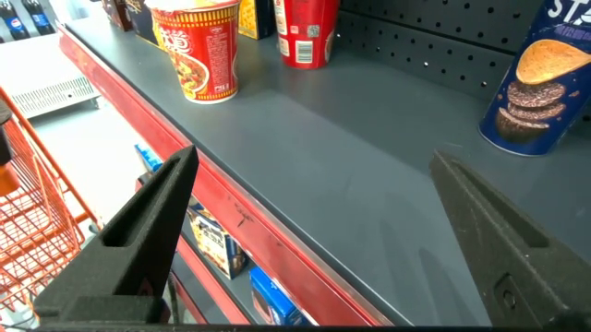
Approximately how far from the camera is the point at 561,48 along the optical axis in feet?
0.77

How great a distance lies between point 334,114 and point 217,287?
0.48m

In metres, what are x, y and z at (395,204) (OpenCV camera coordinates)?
(0.084, 0.032, 0.249)

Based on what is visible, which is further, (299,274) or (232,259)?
(232,259)

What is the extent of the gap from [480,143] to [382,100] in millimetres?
118

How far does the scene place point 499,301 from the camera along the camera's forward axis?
0.08 m

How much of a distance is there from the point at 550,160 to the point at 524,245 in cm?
28.1

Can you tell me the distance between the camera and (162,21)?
11.73 inches

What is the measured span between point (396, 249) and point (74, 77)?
196.1cm

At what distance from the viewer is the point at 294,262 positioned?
238mm

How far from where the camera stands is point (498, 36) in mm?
334

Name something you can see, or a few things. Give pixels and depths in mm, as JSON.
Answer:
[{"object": "grey shelf", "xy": [351, 138], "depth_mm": 312}]

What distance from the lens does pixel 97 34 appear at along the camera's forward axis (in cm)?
54.0

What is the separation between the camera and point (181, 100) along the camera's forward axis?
1.206ft

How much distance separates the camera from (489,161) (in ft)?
0.94

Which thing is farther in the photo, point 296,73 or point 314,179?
point 296,73

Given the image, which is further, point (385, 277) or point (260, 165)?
point (260, 165)

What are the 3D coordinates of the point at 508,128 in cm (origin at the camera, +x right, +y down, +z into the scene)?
(20.5, -3.5, 28.7)
